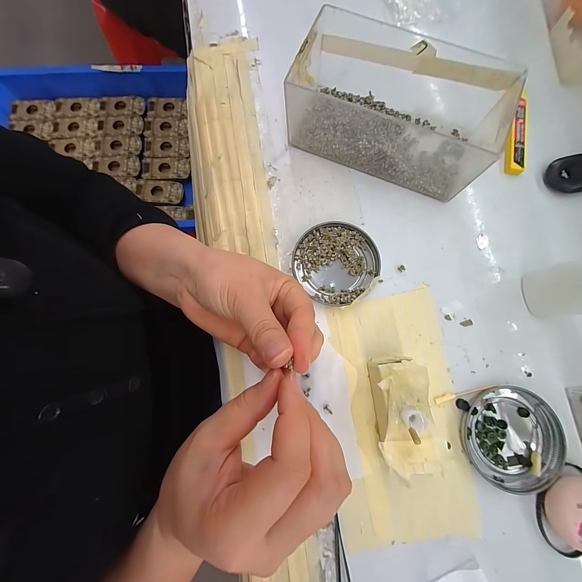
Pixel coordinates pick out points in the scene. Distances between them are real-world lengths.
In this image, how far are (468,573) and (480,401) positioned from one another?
127 millimetres

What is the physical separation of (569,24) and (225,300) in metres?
0.462

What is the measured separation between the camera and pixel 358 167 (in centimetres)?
27.8

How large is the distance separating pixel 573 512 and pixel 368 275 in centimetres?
23.0

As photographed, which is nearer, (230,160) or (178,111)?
(230,160)

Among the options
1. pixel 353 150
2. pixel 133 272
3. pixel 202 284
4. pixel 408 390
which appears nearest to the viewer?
pixel 202 284

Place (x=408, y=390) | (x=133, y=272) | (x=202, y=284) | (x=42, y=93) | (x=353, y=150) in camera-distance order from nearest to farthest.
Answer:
(x=202, y=284), (x=408, y=390), (x=133, y=272), (x=353, y=150), (x=42, y=93)

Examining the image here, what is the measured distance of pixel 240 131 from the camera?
0.941 ft

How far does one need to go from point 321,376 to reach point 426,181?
21.1 centimetres

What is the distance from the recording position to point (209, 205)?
0.274 meters

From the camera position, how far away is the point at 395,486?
0.727 ft

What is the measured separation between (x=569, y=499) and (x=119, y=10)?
118.5cm

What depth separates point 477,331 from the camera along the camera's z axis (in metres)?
0.249

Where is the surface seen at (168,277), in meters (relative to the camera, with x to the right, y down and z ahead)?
(-0.095, -0.010, 0.212)

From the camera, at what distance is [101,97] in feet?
2.044

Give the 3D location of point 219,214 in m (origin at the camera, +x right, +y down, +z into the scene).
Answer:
(-0.070, -0.075, 0.268)

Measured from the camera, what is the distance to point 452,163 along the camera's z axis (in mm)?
276

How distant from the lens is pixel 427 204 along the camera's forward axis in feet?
0.900

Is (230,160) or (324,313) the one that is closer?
(324,313)

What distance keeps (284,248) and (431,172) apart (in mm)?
162

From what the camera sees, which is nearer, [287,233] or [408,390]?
[408,390]

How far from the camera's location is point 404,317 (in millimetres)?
251

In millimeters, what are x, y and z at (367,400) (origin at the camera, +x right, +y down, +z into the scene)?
(66, 94, 237)
